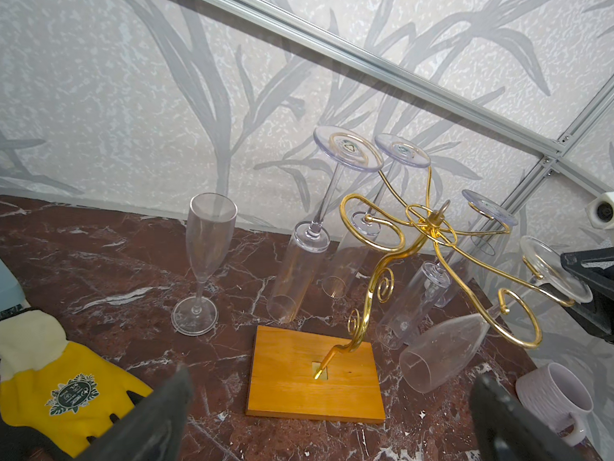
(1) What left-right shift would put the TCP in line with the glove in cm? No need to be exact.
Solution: left 29 cm
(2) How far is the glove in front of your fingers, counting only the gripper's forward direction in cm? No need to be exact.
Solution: approximately 14 cm
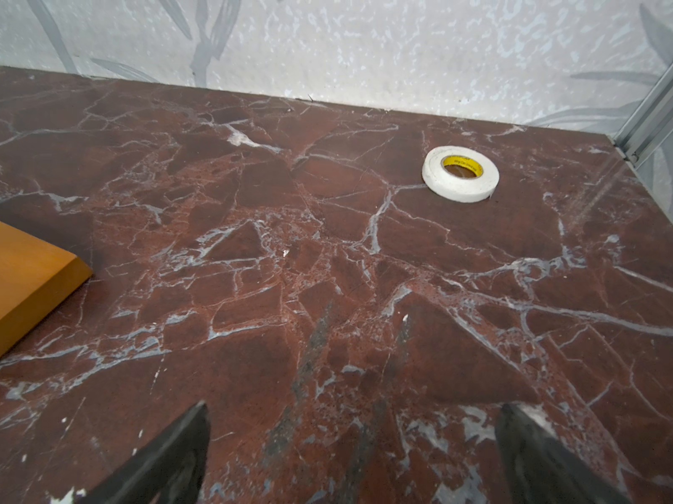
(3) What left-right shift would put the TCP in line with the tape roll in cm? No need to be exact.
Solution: right 11 cm
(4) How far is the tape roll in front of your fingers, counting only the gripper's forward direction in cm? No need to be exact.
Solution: approximately 23 cm
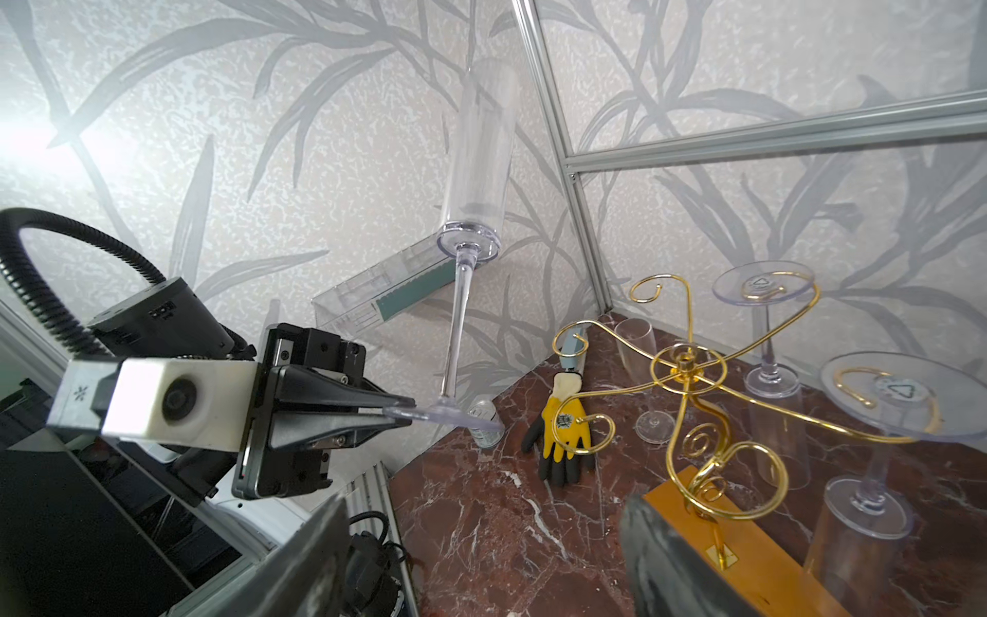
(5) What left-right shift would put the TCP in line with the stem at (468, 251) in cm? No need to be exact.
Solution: left 1 cm
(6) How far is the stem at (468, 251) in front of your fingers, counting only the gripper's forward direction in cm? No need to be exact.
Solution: approximately 16 cm
